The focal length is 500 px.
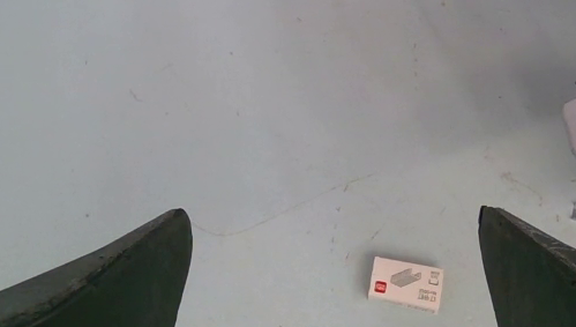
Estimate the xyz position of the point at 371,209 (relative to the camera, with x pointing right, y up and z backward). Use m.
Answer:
(0.071, -0.039, -0.416)

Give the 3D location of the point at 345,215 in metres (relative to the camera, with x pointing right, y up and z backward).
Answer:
(0.050, -0.044, -0.418)

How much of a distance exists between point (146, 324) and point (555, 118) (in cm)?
40.9

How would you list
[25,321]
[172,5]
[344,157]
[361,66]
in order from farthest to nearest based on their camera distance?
[172,5] → [361,66] → [344,157] → [25,321]

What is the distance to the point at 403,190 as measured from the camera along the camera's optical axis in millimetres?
417

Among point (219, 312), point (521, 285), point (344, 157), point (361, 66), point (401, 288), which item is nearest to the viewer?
point (521, 285)

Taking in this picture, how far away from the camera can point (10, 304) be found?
0.083m

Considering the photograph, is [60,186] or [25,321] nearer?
[25,321]

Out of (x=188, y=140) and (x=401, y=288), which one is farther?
(x=188, y=140)

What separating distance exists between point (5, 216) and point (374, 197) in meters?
0.335

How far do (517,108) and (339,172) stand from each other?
0.558 feet

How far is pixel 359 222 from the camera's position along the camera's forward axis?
0.414 metres

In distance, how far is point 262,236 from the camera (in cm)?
42.5

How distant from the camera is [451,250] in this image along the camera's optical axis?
0.391 meters

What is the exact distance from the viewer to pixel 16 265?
0.457 meters

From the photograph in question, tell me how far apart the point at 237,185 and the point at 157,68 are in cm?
15.5

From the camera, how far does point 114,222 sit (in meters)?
0.454

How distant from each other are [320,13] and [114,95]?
21.9 centimetres

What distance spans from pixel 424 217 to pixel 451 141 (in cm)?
7.4

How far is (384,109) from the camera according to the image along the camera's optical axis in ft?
1.469

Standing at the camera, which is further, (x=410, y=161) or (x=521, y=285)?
(x=410, y=161)

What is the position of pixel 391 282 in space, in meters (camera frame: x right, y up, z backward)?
(0.080, -0.091, -0.374)

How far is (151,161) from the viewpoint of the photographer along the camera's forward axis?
0.471 m
